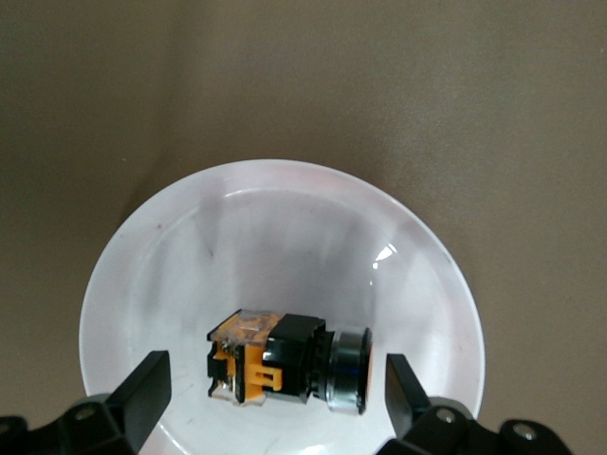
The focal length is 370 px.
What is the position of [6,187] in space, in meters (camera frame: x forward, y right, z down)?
(0.187, -0.154, -0.022)

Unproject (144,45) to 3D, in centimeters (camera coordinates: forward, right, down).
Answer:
(17.0, -7.5, -8.6)

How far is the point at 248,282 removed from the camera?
0.580 ft

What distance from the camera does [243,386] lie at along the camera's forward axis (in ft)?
0.484

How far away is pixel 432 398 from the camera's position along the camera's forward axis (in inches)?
6.00

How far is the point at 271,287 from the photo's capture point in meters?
0.176

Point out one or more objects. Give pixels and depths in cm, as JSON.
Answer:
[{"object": "orange switch", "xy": [285, 360], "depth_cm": 14.5}]

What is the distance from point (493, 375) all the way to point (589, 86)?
0.446 ft

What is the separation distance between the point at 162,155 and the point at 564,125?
182 millimetres

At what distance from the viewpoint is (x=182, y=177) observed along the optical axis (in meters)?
0.177

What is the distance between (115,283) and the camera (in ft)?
0.577

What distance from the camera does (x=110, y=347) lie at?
182 millimetres

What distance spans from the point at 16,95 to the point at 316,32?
150mm

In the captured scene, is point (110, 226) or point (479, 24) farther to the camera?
point (110, 226)

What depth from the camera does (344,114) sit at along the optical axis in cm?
16.6

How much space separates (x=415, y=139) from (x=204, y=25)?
10.9cm
